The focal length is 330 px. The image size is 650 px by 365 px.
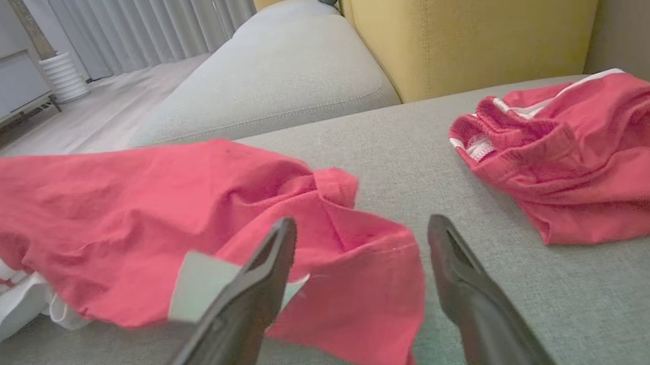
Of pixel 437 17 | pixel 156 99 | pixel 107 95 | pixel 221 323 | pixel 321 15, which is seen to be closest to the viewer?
pixel 221 323

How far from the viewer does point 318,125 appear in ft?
1.380

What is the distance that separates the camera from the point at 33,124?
104.40 inches

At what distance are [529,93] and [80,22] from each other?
14.572ft

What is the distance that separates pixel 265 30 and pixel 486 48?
1.082 meters

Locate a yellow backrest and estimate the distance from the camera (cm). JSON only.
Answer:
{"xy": [463, 2], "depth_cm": 47.3}

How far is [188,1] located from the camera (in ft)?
11.254

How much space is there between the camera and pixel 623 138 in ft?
0.665

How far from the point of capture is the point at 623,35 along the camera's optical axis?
1.494 feet

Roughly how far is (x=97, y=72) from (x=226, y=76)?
3.806 meters

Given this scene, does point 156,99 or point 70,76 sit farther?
point 70,76

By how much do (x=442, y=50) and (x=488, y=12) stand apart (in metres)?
0.081

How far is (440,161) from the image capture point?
0.926ft

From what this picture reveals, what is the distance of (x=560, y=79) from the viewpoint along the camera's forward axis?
430 millimetres

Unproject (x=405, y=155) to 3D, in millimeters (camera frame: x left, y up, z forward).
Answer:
(-76, 26, 303)

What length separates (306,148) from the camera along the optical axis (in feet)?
1.201

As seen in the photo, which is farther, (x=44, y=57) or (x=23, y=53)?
(x=44, y=57)

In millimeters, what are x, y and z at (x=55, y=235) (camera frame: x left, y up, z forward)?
(169, -34, 215)
